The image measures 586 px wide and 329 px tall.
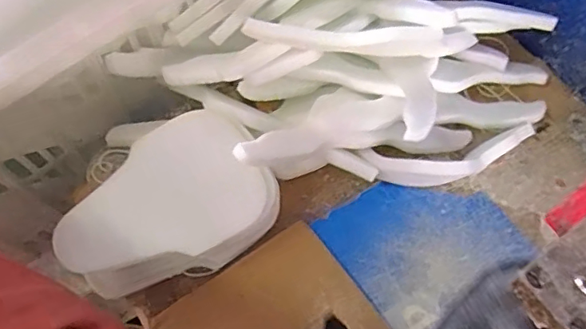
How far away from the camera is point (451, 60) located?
0.556 meters

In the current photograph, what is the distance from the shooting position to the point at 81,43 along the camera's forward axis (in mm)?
412

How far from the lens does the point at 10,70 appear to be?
402mm

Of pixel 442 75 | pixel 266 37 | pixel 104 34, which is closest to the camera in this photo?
pixel 104 34

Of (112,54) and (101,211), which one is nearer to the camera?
(101,211)

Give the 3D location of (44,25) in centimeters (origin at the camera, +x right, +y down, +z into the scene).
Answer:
(-19.2, -10.7, 42.4)

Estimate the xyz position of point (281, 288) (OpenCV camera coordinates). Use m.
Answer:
(-0.010, 0.105, 0.466)

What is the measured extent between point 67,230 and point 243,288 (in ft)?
0.488

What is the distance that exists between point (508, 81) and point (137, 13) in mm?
370

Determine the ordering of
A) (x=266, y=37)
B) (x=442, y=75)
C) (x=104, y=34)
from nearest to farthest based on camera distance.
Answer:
(x=104, y=34)
(x=266, y=37)
(x=442, y=75)

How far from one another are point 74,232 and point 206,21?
0.220m

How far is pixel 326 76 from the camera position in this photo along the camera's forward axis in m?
0.509

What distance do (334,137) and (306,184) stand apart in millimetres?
63

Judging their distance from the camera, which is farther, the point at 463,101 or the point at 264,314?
the point at 463,101

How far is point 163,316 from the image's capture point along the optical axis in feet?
1.481

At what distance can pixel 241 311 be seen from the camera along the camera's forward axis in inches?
18.02

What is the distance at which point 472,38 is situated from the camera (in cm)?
54.9

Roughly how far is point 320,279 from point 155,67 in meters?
0.251

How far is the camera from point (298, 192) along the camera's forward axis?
0.518 m

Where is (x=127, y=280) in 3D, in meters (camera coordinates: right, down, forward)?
(-0.138, 0.097, 0.459)

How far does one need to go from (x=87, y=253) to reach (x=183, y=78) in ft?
0.562

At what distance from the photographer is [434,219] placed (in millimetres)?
507
